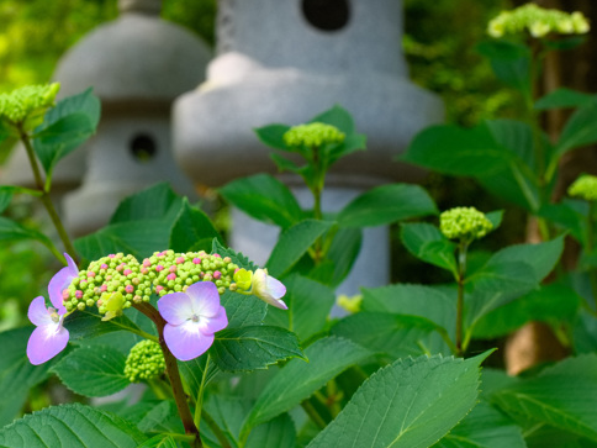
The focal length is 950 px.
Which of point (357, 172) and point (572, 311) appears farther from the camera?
point (357, 172)

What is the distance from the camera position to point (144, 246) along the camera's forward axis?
100 cm

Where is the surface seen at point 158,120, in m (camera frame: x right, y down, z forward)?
(-0.82, -0.61, 5.52)

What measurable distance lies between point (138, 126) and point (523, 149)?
4.15m

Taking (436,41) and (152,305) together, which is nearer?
(152,305)

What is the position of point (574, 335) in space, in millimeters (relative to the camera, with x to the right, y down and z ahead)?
(353, 145, 1283)

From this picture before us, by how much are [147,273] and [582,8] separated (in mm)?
5612

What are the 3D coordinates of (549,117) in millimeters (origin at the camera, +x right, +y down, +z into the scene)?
(1243, -528, 5005)

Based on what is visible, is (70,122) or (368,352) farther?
(70,122)

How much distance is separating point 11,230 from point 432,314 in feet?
1.58

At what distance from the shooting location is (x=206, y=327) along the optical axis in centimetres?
55

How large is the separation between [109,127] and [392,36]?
2.21 m

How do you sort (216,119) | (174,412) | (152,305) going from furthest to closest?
(216,119) → (174,412) → (152,305)

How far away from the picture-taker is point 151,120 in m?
5.50

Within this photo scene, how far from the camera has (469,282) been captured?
1038 mm

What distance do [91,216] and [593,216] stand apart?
12.6ft

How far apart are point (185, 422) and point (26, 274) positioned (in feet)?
16.0

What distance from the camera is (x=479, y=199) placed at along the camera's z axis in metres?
7.33

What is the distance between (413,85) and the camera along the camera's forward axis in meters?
3.68

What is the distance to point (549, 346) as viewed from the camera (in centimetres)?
219

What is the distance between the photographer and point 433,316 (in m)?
1.08

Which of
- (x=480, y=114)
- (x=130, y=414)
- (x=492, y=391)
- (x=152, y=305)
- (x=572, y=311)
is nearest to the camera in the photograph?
(x=152, y=305)

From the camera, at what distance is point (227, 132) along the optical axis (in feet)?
11.2
